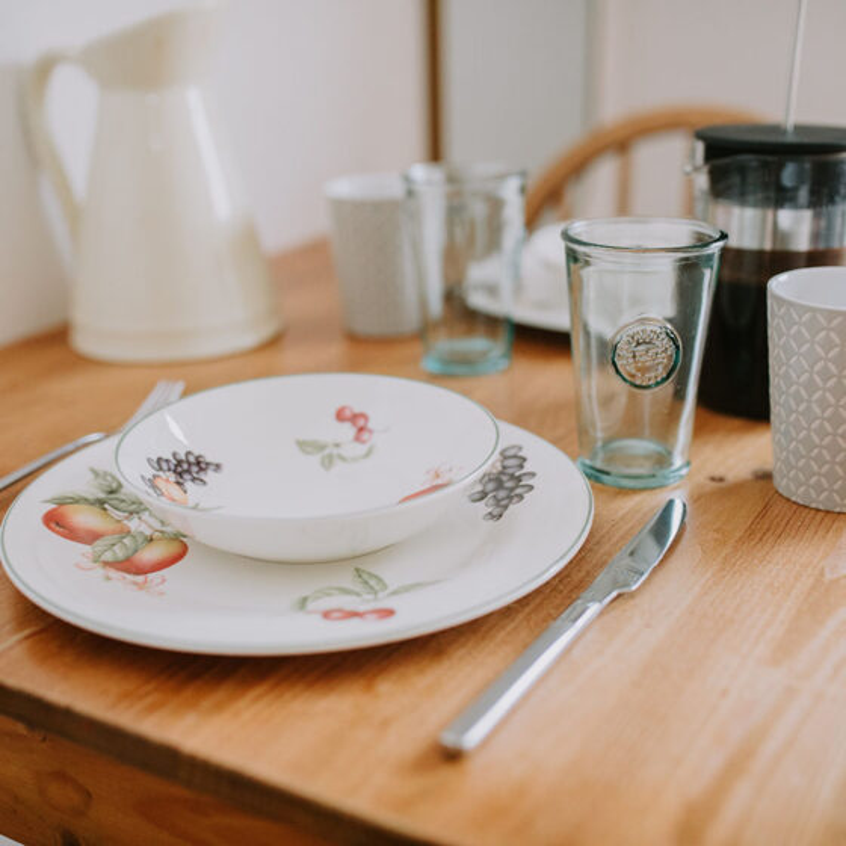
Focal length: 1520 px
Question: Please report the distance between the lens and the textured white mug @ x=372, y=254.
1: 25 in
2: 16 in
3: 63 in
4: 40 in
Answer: 4

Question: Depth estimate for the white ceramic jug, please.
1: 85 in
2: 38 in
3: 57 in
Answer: 2

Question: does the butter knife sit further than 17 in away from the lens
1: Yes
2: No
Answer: 1

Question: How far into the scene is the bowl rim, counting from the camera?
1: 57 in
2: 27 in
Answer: 2

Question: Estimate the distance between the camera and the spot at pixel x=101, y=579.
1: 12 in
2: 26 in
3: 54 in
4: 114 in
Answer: 2

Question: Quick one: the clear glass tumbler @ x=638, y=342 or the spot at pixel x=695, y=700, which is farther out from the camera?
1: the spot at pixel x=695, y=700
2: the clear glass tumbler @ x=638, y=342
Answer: 2

